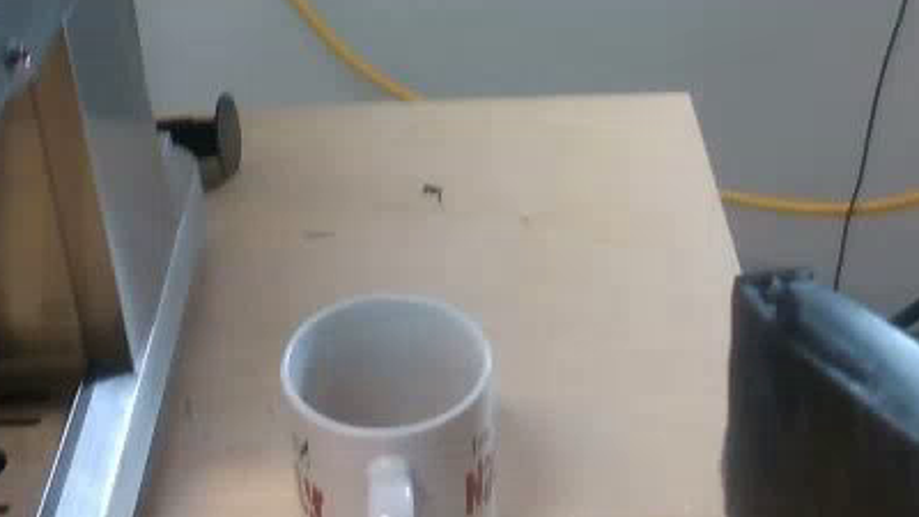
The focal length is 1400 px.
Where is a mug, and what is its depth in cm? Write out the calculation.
Location: (387, 375)
Endpoints: (294, 463), (494, 447)
Apparent span = sqrt((494 - 294)^2 + (463 - 447)^2) = 201 px
Real span ≈ 7.6 cm
Distance from the camera = focal length * real span / apparent span = 1400 * 7.6 / 201 = 52.9 cm
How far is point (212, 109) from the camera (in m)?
1.453
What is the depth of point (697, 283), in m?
0.710
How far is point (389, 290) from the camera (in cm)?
72.4
